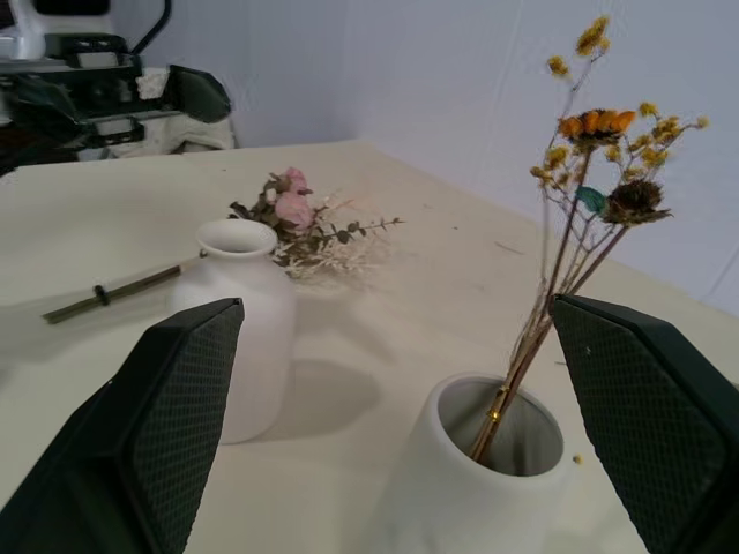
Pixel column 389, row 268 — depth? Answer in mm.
approximately 553 mm
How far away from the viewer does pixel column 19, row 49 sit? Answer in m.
approximately 0.222 m
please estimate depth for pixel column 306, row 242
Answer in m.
approximately 0.498 m
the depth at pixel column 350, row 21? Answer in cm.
approximately 96.6 cm
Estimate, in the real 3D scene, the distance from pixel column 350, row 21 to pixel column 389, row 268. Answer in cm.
approximately 67.4 cm
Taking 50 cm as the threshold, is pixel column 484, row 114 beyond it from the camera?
yes
